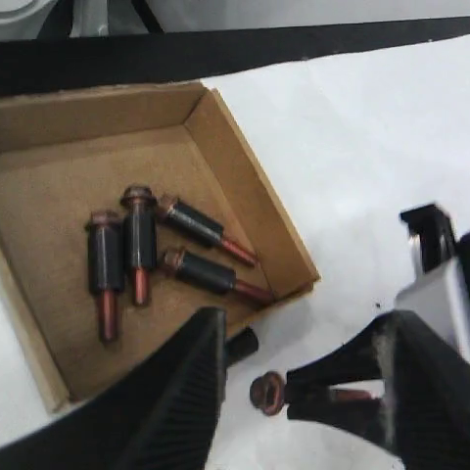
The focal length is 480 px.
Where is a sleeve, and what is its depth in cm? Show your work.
Position in the image: (243, 343)
Edges: (232, 337), (246, 357)
Size in the image = √((246 - 232)² + (357 - 337)²) = 24 px
Physical size ≈ 1.4 cm
Distance from the camera = focal length × physical size / size in the image = 480 × 1.4 / 24 = 28.0 cm
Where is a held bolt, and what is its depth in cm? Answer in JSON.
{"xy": [266, 393], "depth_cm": 22.9}
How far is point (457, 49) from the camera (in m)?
0.623
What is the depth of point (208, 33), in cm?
40.7
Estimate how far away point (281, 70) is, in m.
0.432
